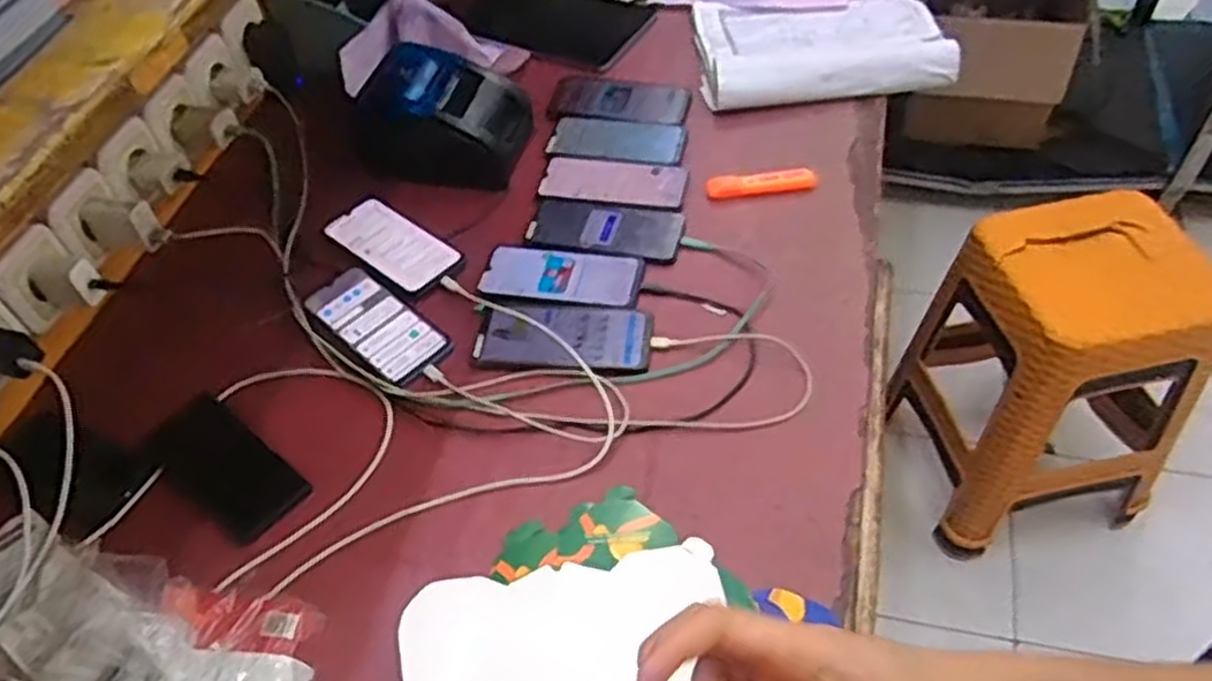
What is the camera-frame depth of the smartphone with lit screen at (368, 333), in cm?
86.6
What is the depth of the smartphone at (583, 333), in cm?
82.3
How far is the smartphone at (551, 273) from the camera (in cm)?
88.2
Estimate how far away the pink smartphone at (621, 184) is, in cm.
98.3
